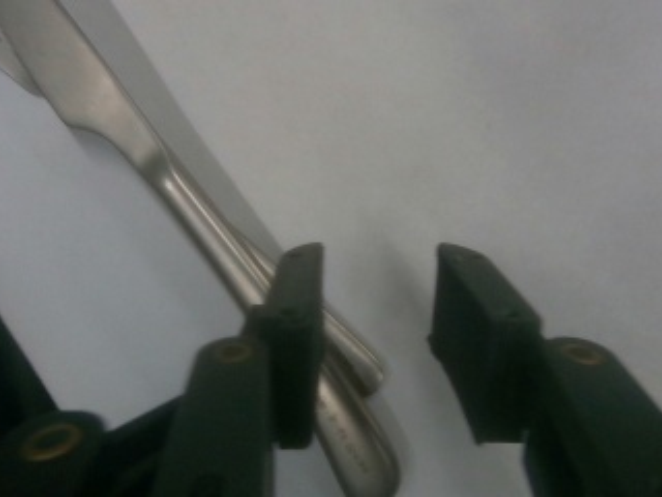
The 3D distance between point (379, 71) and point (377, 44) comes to 0.8cm.
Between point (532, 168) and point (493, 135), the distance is 1.5cm.
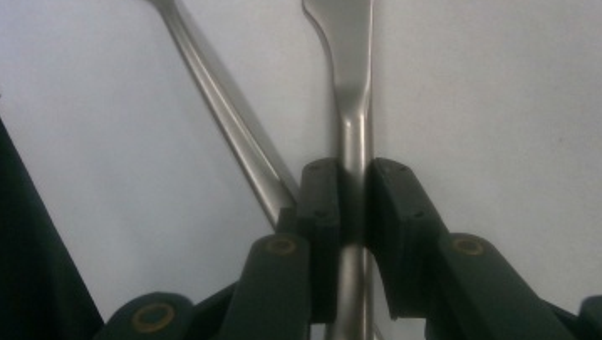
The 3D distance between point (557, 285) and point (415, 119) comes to 6.9cm.
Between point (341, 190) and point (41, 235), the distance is 11.4cm.
